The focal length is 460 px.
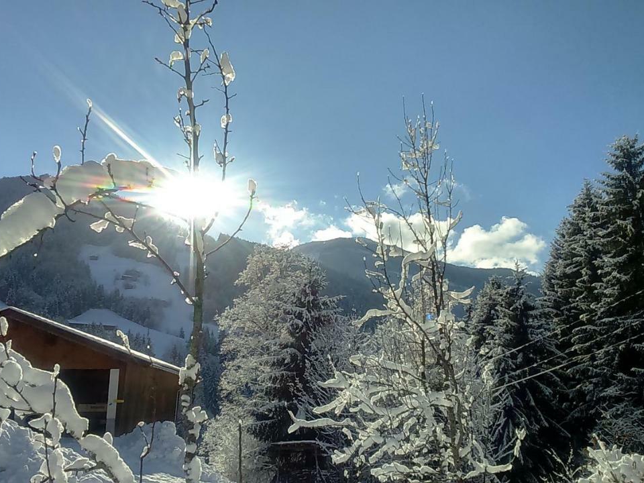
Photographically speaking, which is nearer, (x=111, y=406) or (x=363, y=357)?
(x=363, y=357)

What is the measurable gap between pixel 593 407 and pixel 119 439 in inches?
602

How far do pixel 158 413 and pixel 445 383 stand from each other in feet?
37.6

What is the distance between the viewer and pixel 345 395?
3.31 metres

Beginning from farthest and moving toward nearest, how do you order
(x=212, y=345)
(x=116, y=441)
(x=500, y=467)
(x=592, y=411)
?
(x=212, y=345) > (x=592, y=411) > (x=116, y=441) > (x=500, y=467)

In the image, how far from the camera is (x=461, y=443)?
3206 mm

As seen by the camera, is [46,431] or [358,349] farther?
[358,349]

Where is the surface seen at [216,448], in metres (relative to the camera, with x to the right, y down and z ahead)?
(-4.71, 9.21, 20.23)

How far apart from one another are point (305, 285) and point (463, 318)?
14473 mm

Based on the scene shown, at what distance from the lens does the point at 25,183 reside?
1.44 meters

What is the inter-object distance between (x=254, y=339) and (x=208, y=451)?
22.3ft

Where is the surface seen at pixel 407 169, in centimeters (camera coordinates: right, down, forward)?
(69, -58, 370)

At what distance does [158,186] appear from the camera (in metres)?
1.65

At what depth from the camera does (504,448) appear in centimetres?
1481

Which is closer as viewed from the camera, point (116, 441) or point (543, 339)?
point (116, 441)

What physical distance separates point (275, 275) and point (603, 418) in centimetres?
1304

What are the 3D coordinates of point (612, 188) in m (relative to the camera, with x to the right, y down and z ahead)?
(10.34, -1.90, 16.54)

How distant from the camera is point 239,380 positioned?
1890 centimetres

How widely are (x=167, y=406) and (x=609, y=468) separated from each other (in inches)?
469

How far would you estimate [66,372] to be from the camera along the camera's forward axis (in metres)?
14.0

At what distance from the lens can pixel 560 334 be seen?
62.7 feet

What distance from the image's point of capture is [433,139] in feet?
12.0

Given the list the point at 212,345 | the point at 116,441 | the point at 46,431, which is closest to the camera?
the point at 46,431
